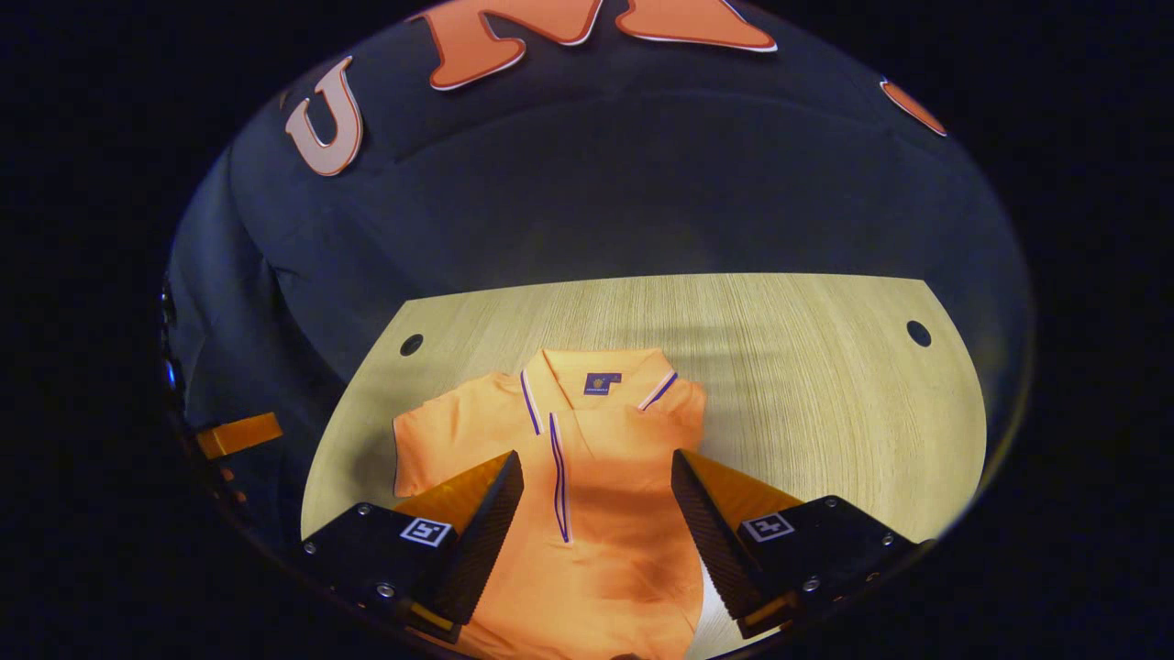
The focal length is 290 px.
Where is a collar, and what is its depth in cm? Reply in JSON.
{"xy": [556, 369], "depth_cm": 34.1}
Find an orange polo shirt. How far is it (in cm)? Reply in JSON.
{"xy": [584, 397], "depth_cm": 30.9}
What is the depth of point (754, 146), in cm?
21.0
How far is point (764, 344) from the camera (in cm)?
30.1
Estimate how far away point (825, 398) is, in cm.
22.9
